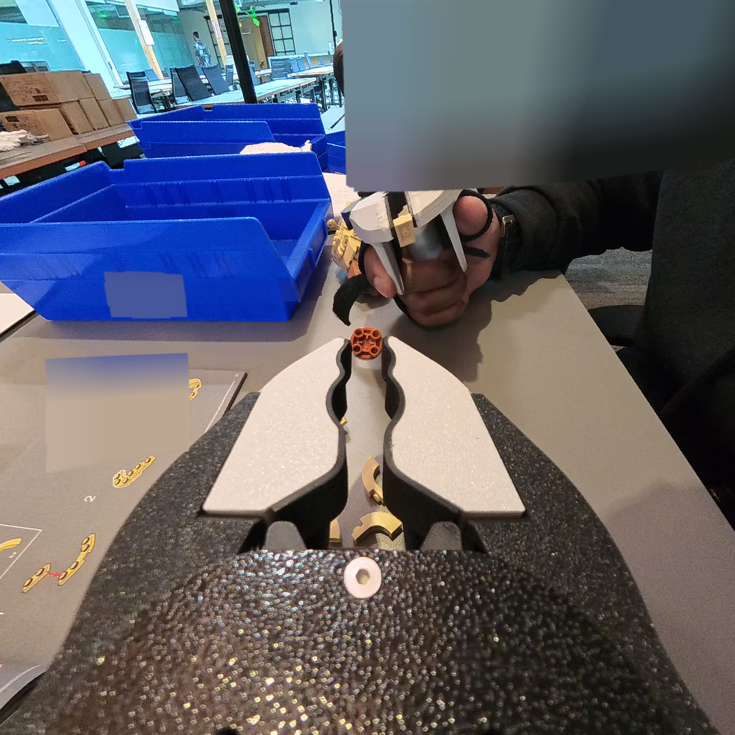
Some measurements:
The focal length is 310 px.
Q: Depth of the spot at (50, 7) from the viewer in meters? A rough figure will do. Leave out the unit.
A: 4.09
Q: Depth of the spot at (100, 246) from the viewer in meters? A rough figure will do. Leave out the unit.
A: 0.25
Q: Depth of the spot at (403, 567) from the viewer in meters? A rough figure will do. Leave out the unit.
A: 0.05
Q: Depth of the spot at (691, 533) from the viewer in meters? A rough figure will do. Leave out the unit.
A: 0.16
